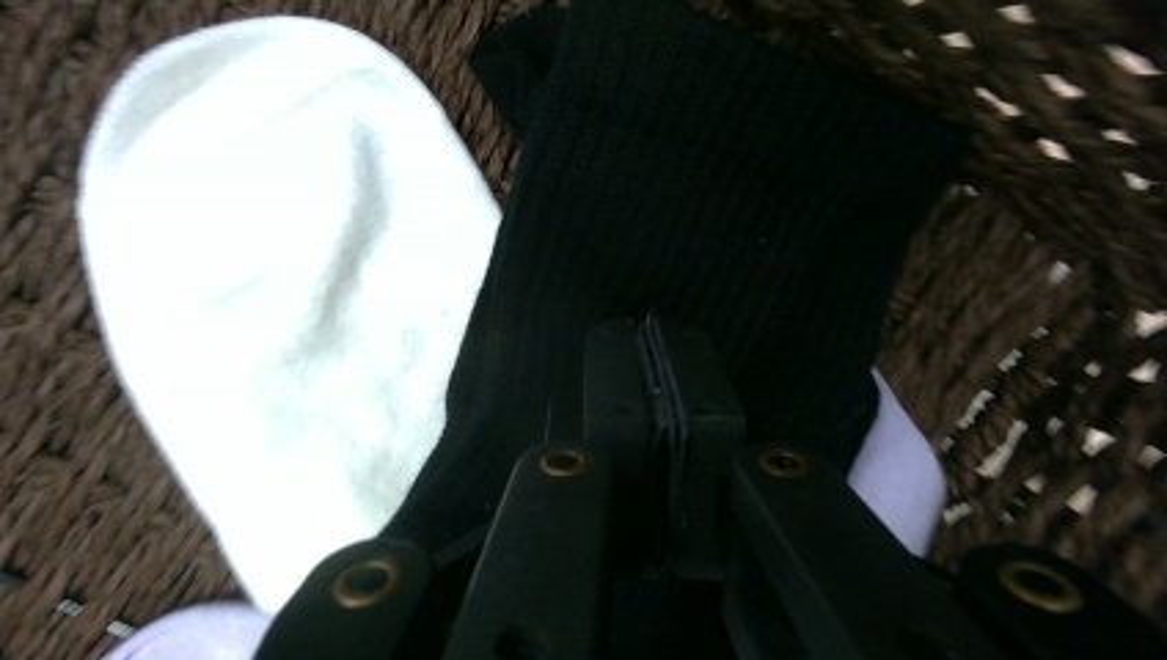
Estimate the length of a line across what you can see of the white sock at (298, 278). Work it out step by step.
Real size ≈ 8.1 cm
Endpoints: (125, 384), (477, 169)
Apparent size = √((477 − 125)² + (384 − 169)²) = 412 px
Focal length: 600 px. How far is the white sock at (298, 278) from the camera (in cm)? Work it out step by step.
Distance = focal length × real size ÷ apparent size = 600 × 8.1 ÷ 412 = 11.8 cm
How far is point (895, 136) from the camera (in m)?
0.088
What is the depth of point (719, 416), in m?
0.075
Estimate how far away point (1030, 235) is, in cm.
12.9
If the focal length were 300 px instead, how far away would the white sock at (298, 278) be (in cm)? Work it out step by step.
Distance = focal length × real size ÷ apparent size = 300 × 8.1 ÷ 412 = 5.9 cm
